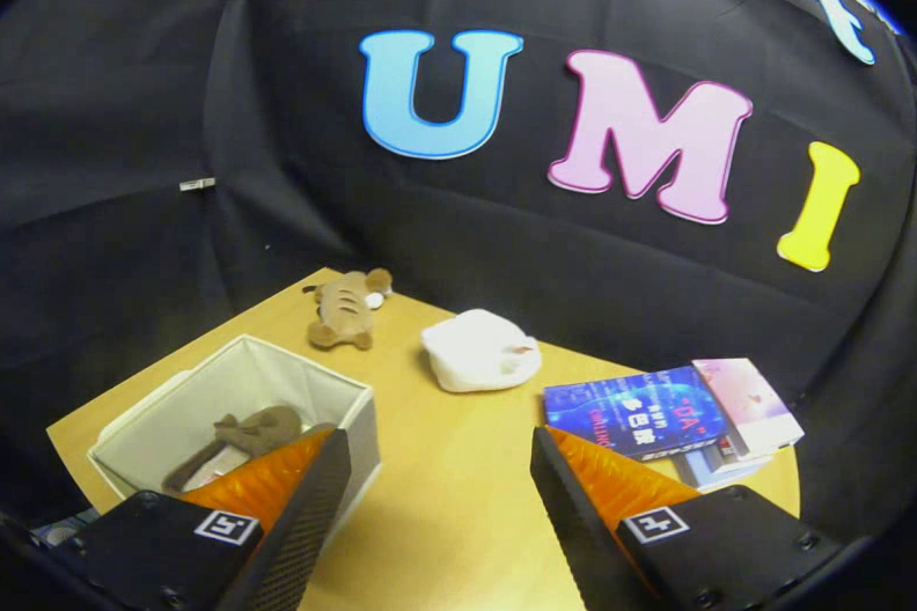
- Which one is deeper in the image, the white storage box or the white bag?
= white bag
- How wide is the white bag from the gripper's point of view (centimeters)? Leave out the unit.
= 15.6
- Checking: how far is the small tan plush toy from my camera right now (centimeters)? Leave out the unit.
= 65.6
- How far is the blue book near 651,416 from where the picture was taken (centimeters)? Leave out the unit.
= 46.4
